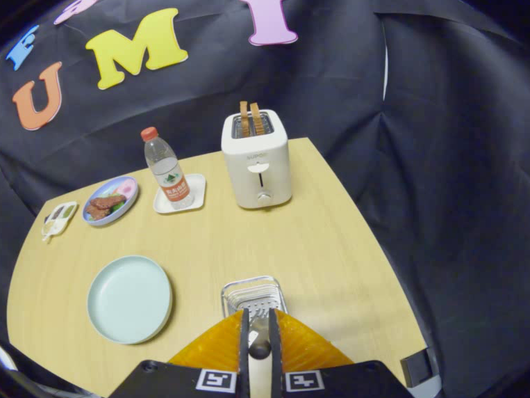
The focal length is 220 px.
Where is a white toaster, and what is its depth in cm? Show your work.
Position in the image: (255, 152)
Opposite edges: (227, 164), (288, 153)
Span in pixels = sqrt((288 - 227)^2 + (164 - 153)^2) = 62 px
Physical span: about 11.2 cm
Depth = focal length * physical span / span in pixels = 220 * 11.2 / 62 = 39.7 cm
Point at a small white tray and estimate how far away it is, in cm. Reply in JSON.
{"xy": [163, 208], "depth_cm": 51.7}
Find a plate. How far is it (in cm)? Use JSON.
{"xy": [129, 293], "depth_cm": 35.2}
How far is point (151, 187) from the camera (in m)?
0.602
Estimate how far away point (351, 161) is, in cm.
90.2
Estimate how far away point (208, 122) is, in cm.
70.6
